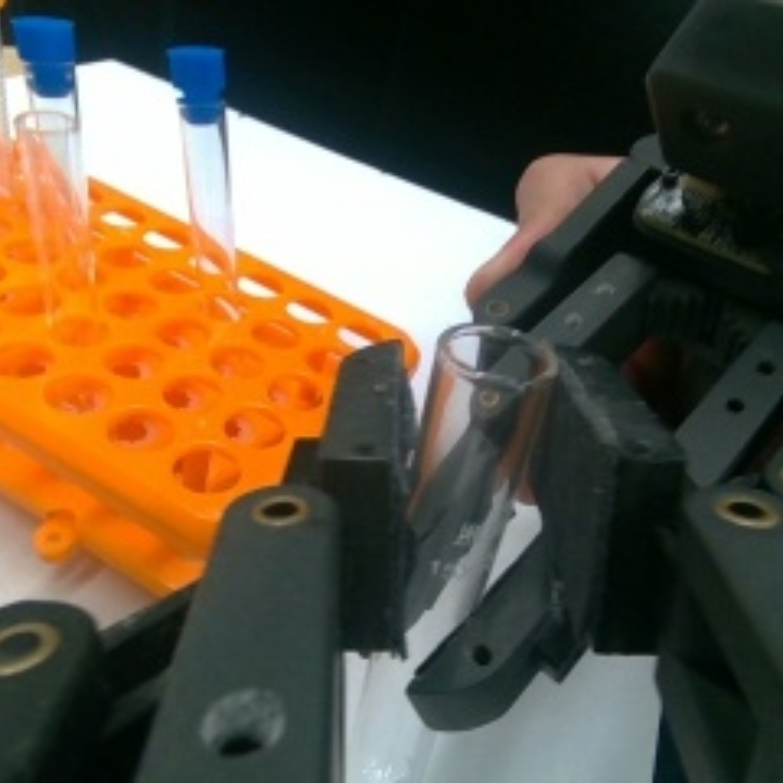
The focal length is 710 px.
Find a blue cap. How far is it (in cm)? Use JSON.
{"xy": [44, 34], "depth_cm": 20.3}
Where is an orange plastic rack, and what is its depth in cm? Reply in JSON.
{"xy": [122, 429], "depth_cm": 19.8}
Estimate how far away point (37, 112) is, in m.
0.21
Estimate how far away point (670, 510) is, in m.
0.07
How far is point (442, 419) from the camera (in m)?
0.08
